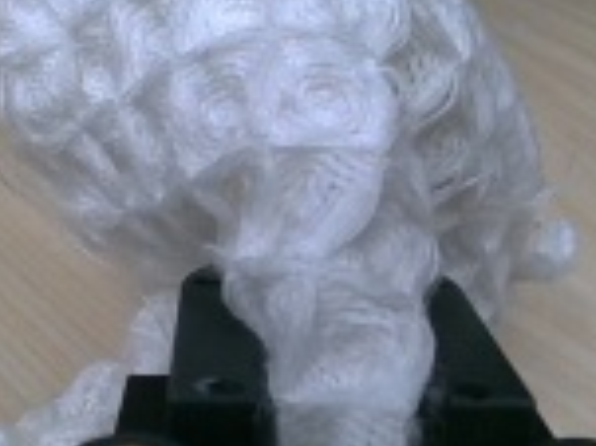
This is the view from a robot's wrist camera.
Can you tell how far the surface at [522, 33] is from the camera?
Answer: 0.230 m.
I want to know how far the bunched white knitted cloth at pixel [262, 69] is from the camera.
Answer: 0.088 m.
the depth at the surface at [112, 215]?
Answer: 0.099 m.
